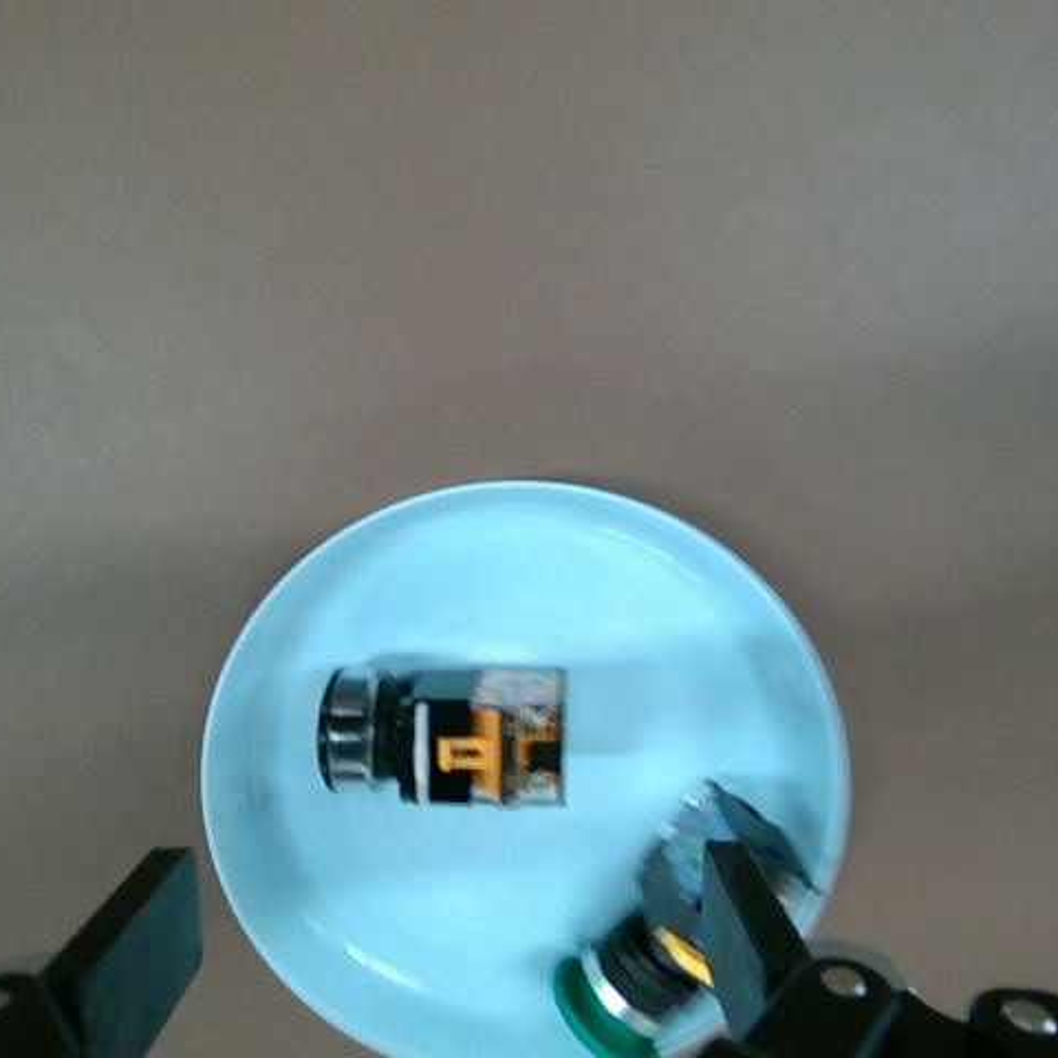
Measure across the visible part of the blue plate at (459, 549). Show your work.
Real size ~ 18.8 cm
Opposite edges: (201, 770), (849, 770)
Size in pixels = 849 - 201 = 648 px
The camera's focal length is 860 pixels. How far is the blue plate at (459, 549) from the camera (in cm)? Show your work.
Distance = focal length * real size / size in pixels = 860 * 18.8 / 648 = 25.0 cm
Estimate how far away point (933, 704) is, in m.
0.26
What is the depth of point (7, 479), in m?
0.26
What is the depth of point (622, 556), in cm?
24.9
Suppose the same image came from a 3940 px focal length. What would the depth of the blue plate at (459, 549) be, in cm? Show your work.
Distance = focal length * real size / size in pixels = 3940 * 18.8 / 648 = 114.3 cm
